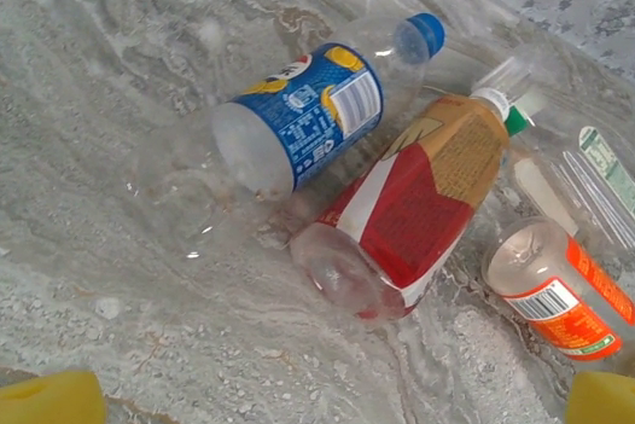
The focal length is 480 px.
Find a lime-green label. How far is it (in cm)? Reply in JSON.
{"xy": [593, 146], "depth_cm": 33.2}
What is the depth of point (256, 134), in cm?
21.3
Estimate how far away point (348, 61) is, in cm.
25.2
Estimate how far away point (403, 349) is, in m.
0.286
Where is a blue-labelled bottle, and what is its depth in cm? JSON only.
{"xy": [213, 170], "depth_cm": 20.0}
